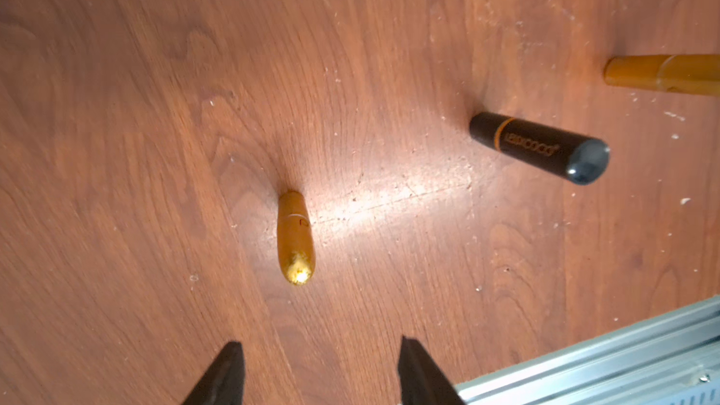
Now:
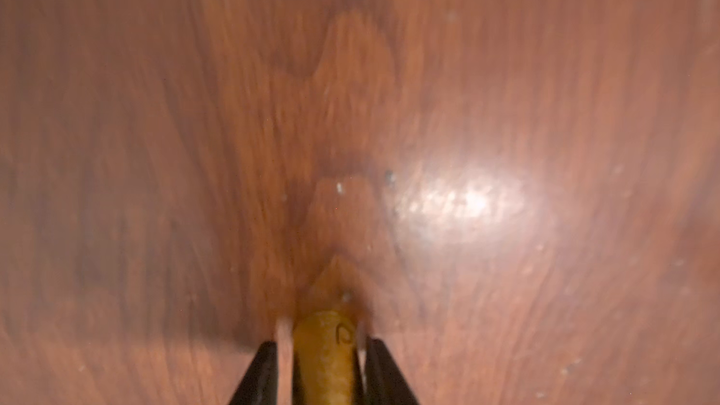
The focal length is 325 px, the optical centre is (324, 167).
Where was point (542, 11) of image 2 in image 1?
[265, 9]
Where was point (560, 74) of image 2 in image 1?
[283, 31]
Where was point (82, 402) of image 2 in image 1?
[117, 251]
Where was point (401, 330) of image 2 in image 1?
[266, 167]
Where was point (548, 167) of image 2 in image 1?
[297, 69]
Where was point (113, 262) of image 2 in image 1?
[122, 158]
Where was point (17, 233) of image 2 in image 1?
[77, 152]
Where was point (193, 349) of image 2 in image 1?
[168, 201]
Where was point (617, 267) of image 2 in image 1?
[352, 111]
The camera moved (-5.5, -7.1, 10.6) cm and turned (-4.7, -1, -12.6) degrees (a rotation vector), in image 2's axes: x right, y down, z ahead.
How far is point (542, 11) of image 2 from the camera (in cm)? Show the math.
Same point in image 1: (265, 9)
Lens distortion: small, but non-square pixels can throw off triangulation
Depth ≈ 6.7 cm
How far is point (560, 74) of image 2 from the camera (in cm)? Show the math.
Same point in image 1: (283, 31)
Lens distortion: small, but non-square pixels can throw off triangulation
Depth ≈ 7.2 cm
